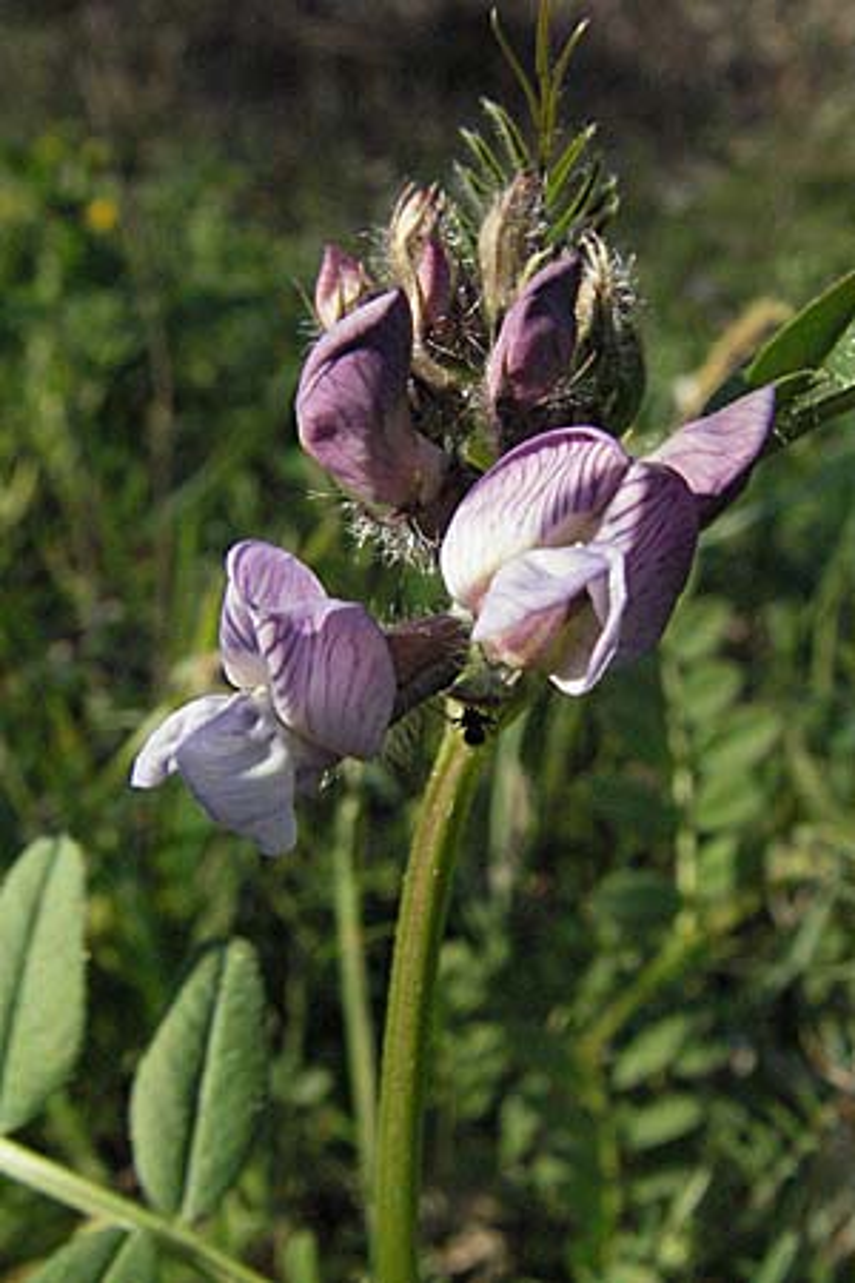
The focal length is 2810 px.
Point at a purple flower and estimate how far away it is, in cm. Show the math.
Location: (591, 540)
Edge pixels: (474, 628), (773, 403)
Apparent size = sqrt((773 - 474)^2 + (628 - 403)^2) = 374 px
Actual size: about 1.9 cm
Depth = focal length * actual size / apparent size = 2810 * 1.9 / 374 = 14.3 cm
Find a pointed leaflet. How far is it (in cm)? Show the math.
Location: (200, 1084)
Edge pixels: (172, 1213), (235, 942)
Apparent size = sqrt((235 - 172)^2 + (1213 - 942)^2) = 278 px
Actual size: about 1.7 cm
Depth = focal length * actual size / apparent size = 2810 * 1.7 / 278 = 17.2 cm
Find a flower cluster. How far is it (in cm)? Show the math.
Location: (465, 486)
Edge pixels: (226, 822), (619, 269)
Apparent size = sqrt((619 - 226)^2 + (822 - 269)^2) = 678 px
Actual size: about 3.5 cm
Depth = focal length * actual size / apparent size = 2810 * 3.5 / 678 = 14.5 cm
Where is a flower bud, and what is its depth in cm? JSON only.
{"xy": [369, 409], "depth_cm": 14.4}
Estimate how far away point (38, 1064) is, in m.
0.174
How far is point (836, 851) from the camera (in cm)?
21.4
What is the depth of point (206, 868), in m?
0.236
